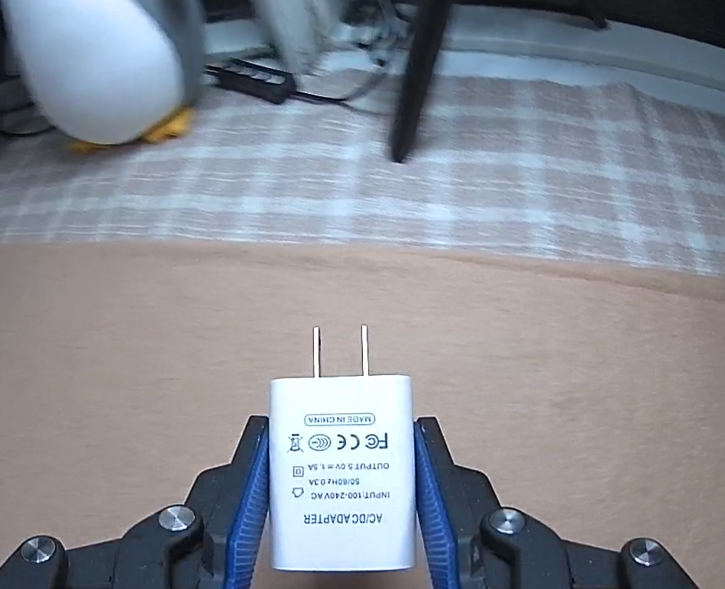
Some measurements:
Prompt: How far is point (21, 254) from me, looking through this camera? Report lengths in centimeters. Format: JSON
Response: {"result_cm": 25.2}

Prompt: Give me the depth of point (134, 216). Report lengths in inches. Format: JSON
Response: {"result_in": 9.9}

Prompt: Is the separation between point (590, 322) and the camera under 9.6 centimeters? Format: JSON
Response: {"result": false}

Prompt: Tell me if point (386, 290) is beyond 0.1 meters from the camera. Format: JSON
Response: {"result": true}

